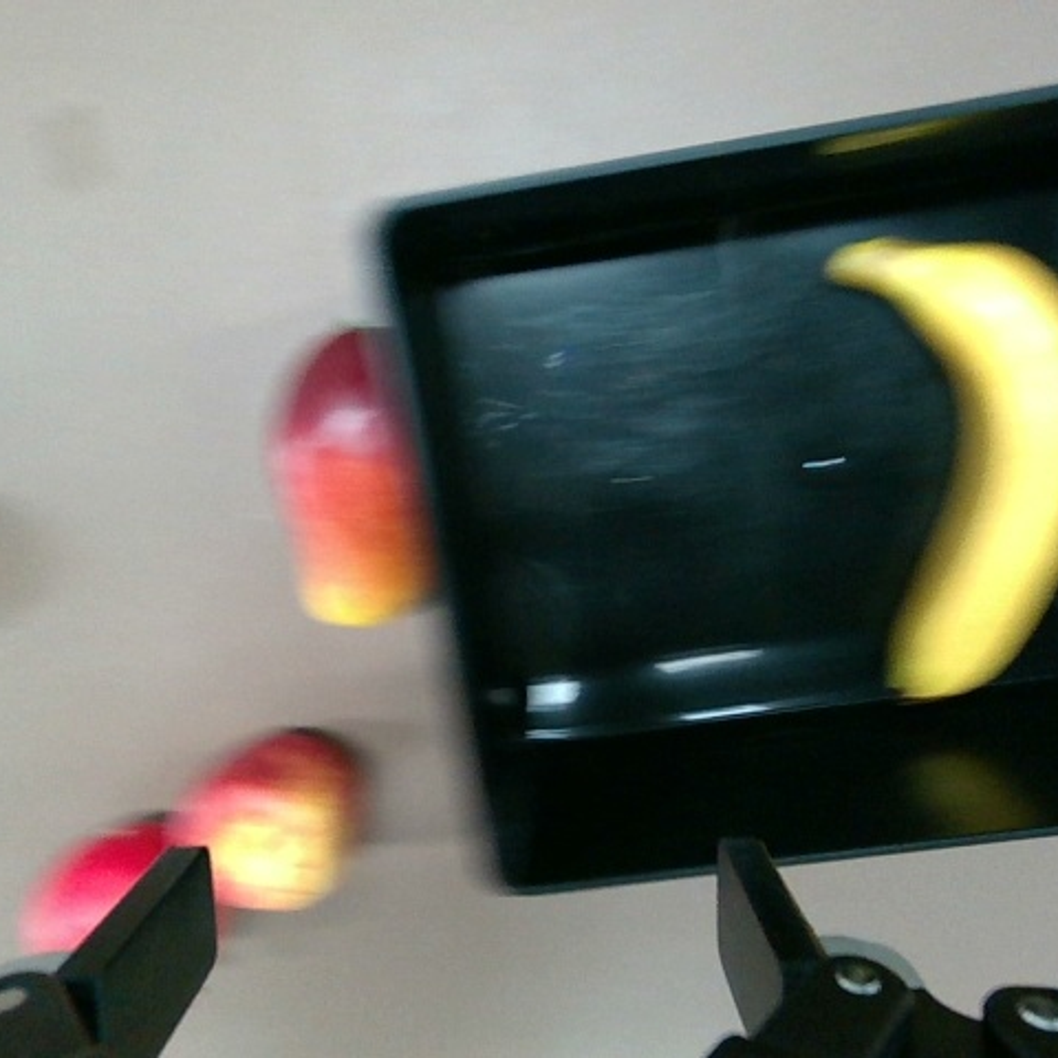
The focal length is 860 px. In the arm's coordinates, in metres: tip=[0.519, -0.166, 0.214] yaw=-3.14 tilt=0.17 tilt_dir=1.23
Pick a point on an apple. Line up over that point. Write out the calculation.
Apple: at (272, 818)
Spot straight below the gripper: (529, 558)
Error right in the picture ~ -0.105 m
Error up in the picture ~ -0.095 m
Picture right, in the arm's axes = (cos(yaw), sin(yaw)) = (cos(-3.14), sin(-3.14)) = (-1.000, -0.002)
Picture up, in the arm's axes = (-sin(yaw), cos(yaw)) = (0.002, -1.000)
Move = error right * picture right + error up * picture up = -0.105 * (-1.000, -0.002) + (-0.095) * (0.002, -1.000) = (0.105, 0.095) m
Goal = tip + move = (0.519, -0.166) + (0.105, 0.095) = (0.624, -0.071) m
Length of the move = sqrt(0.105**2 + 0.095**2) = 0.142 m
Lined up already (within 0.02 m)? 0.142 >= 0.02, so no
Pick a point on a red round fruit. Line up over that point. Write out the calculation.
Red round fruit: at (98, 880)
Spot straight below the gripper: (529, 558)
Error right in the picture ~ -0.186 m
Error up in the picture ~ -0.129 m
Picture right, in the arm's axes = (cos(yaw), sin(yaw)) = (cos(-3.14), sin(-3.14)) = (-1.000, -0.002)
Picture up, in the arm's axes = (-sin(yaw), cos(yaw)) = (0.002, -1.000)
Move = error right * picture right + error up * picture up = -0.186 * (-1.000, -0.002) + (-0.129) * (0.002, -1.000) = (0.186, 0.129) m
Goal = tip + move = (0.519, -0.166) + (0.186, 0.129) = (0.705, -0.037) m
Length of the move = sqrt(0.186**2 + 0.129**2) = 0.226 m
Lined up already (within 0.02 m)? 0.226 >= 0.02, so no
